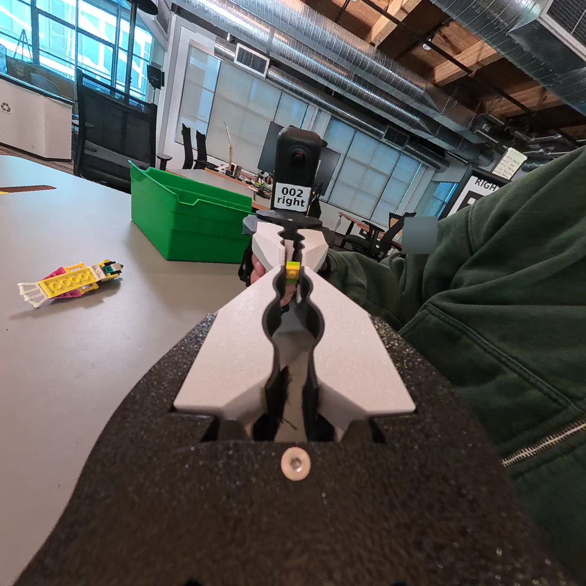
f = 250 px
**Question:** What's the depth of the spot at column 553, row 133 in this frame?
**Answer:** 398.0 cm

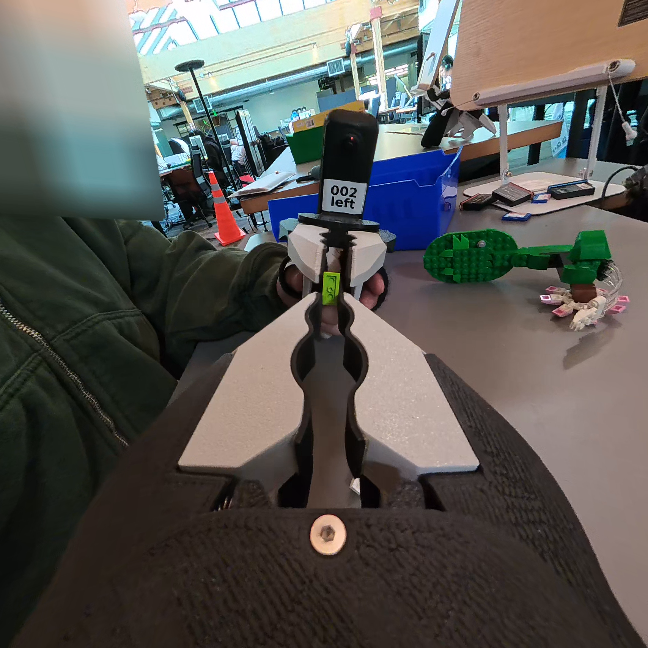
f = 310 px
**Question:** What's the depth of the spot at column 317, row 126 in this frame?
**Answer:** 108.7 cm

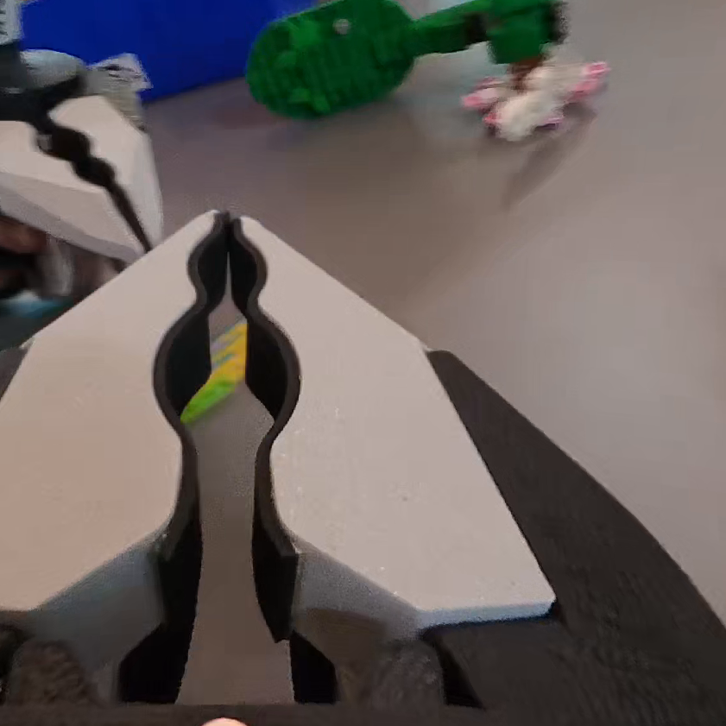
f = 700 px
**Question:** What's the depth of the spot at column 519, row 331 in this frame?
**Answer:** 24.9 cm

